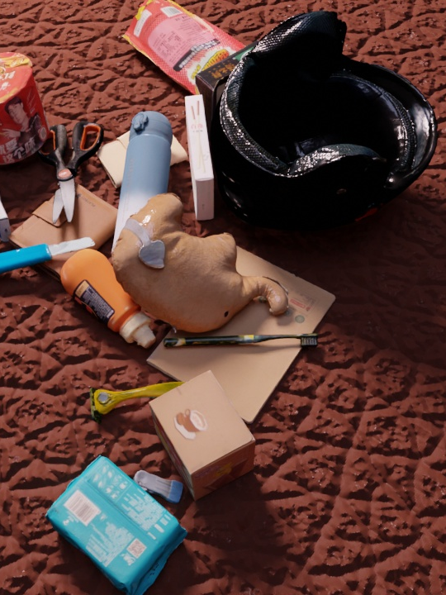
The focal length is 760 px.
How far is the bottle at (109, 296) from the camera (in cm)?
94.6
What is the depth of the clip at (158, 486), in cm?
83.7
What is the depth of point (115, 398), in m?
0.872
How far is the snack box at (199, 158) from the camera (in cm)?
104.1
